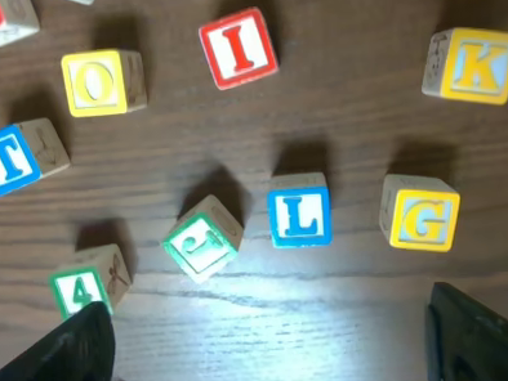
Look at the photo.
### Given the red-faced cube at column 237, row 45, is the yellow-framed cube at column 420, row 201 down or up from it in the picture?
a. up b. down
b

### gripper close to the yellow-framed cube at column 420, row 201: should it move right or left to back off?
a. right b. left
b

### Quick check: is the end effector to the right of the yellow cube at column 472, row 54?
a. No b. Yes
a

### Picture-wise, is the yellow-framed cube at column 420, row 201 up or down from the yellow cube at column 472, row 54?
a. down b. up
a

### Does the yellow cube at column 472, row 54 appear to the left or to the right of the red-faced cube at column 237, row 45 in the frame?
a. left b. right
b

